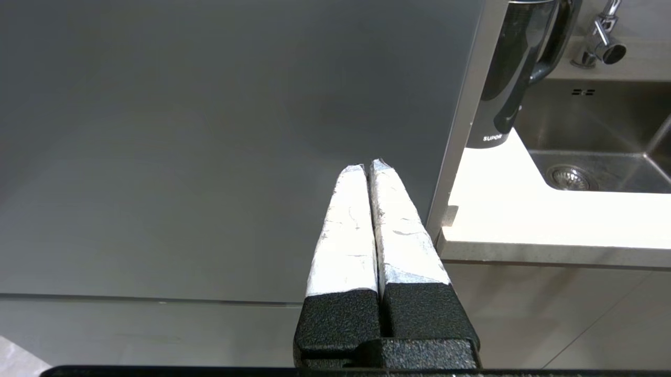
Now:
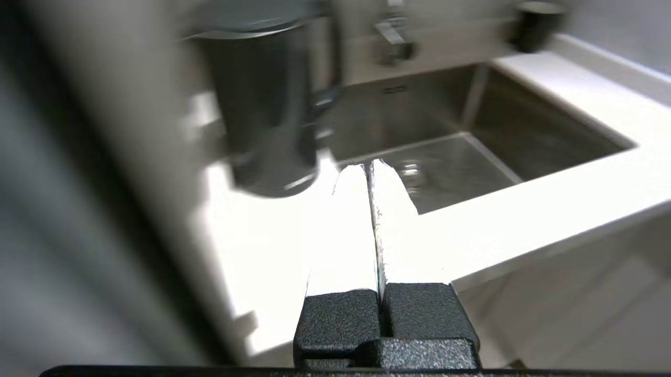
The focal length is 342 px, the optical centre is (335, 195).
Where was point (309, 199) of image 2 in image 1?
[492, 155]
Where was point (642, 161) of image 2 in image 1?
out of view
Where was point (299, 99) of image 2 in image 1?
[521, 66]
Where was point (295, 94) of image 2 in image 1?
[520, 61]
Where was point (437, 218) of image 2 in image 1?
[614, 200]
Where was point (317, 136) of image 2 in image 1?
[518, 104]
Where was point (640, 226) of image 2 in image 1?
out of view
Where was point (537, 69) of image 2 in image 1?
out of view
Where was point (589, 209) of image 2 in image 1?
out of view
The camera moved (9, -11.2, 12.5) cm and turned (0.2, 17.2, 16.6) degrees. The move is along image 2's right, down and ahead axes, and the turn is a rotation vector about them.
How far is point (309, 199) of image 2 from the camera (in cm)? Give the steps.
Same point in image 1: (492, 155)
Lens distortion: small
With the camera's turn undone = (492, 155) rotated by (-0.2, -17.2, -16.6) degrees = (365, 134)
Disparity in y = 134 − 199 = -65 px
Pixels from centre = 134 − 195 = -61 px
Depth = (focal length × move down − pixels from centre × move ahead) / disparity = (342 × (-11.2) − (-61) × 12.5) / (-65) = (-3830.4 − (-762.5)) / (-65) = -3067.9 / (-65) = 47.2 cm
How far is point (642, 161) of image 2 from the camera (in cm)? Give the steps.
Same point in image 1: out of view, so can't triangulate
Depth ≈ 53.4 cm
